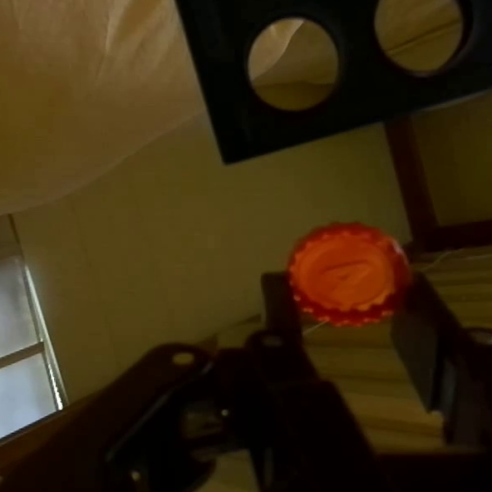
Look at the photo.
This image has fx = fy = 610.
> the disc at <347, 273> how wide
3.2 cm.
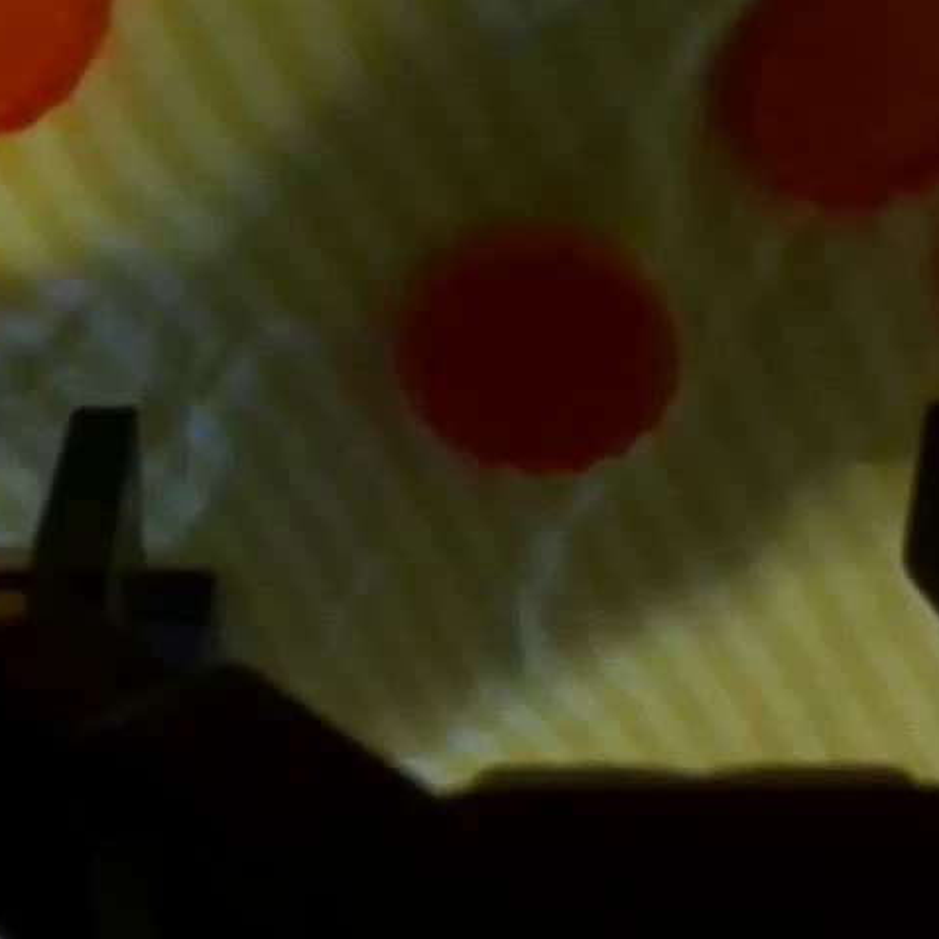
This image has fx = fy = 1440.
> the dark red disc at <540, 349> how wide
3.2 cm.
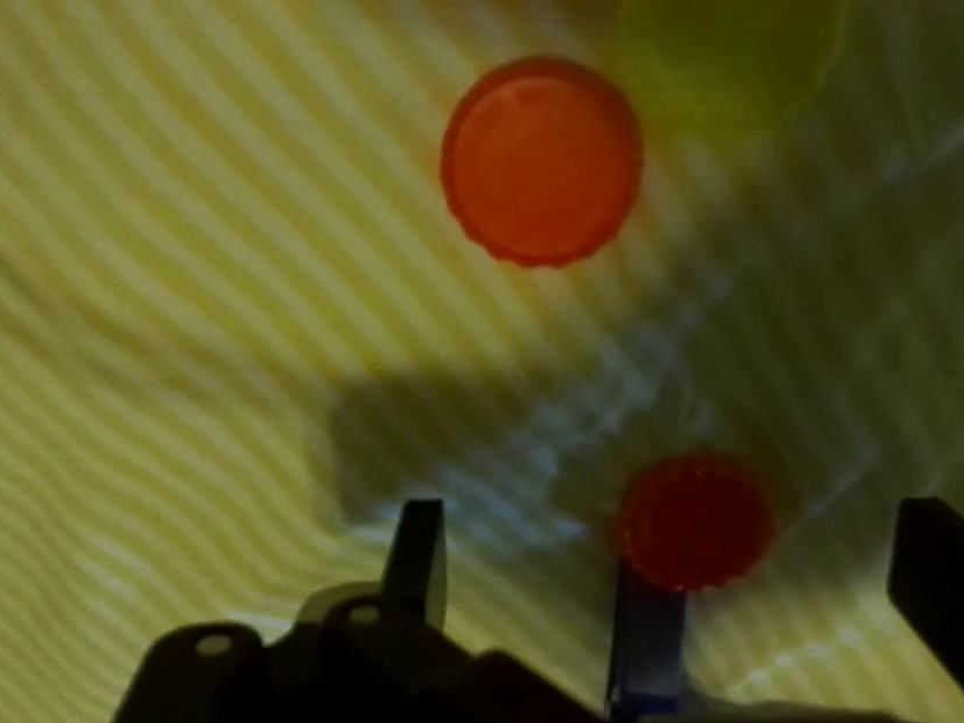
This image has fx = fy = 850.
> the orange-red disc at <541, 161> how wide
3.2 cm.
